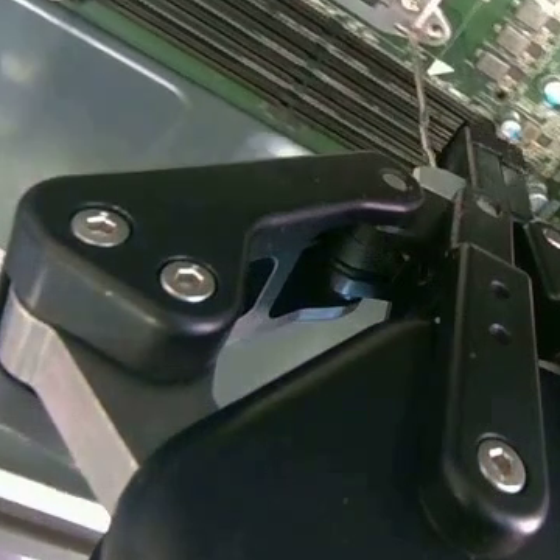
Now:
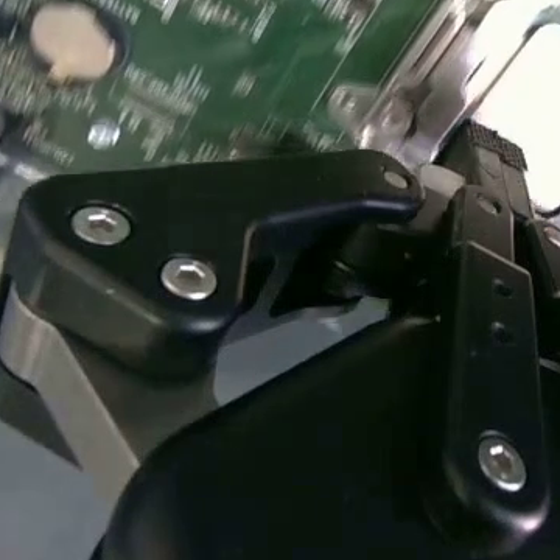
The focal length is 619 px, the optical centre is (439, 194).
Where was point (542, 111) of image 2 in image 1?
out of view
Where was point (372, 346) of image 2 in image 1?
on the gripper
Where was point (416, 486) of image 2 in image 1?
on the gripper
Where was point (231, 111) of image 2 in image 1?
out of view
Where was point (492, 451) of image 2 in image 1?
on the gripper
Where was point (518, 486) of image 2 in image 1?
on the gripper
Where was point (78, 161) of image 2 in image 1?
out of view
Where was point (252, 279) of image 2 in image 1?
on the gripper
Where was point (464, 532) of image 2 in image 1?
on the gripper
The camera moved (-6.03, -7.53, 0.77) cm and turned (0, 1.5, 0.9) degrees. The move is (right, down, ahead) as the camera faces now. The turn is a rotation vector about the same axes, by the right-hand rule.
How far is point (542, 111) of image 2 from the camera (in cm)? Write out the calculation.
Same point in image 1: out of view, so can't triangulate
Estimated depth ≈ 16.6 cm
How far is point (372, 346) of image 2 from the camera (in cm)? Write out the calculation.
Same point in image 1: it moves with the camera, so can't triangulate
Estimated depth ≈ 8.2 cm
